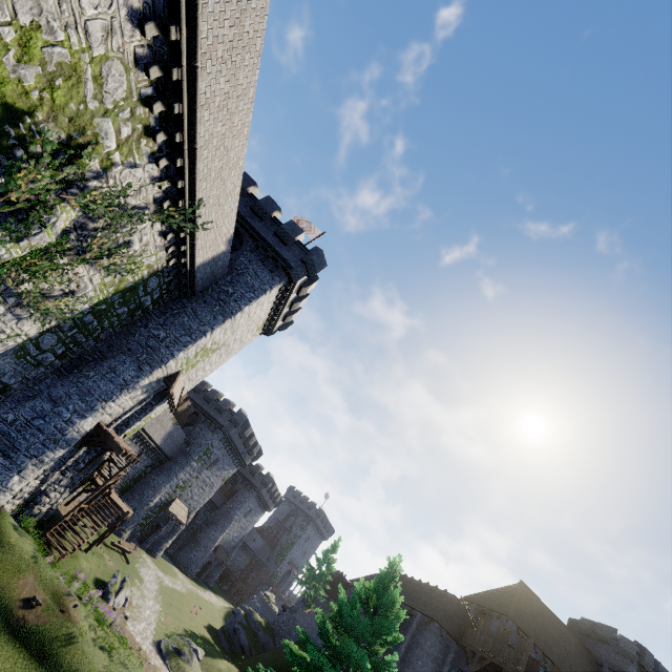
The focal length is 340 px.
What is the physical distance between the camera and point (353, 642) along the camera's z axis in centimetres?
1355

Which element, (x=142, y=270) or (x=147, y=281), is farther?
(x=147, y=281)

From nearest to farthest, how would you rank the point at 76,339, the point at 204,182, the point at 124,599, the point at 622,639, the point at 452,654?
1. the point at 204,182
2. the point at 76,339
3. the point at 124,599
4. the point at 452,654
5. the point at 622,639

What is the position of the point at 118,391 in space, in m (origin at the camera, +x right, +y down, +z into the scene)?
(-11.17, 2.82, 17.22)

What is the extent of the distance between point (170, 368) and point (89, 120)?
13529 millimetres

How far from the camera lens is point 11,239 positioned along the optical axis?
9.38m

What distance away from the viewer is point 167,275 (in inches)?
699

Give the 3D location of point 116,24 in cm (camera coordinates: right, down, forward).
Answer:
(-517, -731, 789)

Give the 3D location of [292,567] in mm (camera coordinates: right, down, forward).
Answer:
(-9573, 50861, 73812)

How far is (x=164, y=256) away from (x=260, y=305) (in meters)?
8.32

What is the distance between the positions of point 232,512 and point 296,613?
1933 centimetres

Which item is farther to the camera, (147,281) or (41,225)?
(147,281)

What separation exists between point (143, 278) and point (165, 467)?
96.6 feet

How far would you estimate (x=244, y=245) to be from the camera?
76.9ft

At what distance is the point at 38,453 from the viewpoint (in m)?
14.8

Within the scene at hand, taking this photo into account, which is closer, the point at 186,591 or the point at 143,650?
the point at 143,650

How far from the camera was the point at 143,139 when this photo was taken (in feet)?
35.0

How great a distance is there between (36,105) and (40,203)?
2649 millimetres

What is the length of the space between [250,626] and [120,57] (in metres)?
48.3

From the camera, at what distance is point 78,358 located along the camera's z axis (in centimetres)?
1719

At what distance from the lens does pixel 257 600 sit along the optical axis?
5028 cm

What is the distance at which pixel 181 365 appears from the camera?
20922mm

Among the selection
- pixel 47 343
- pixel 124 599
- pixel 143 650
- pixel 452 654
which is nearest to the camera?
pixel 47 343
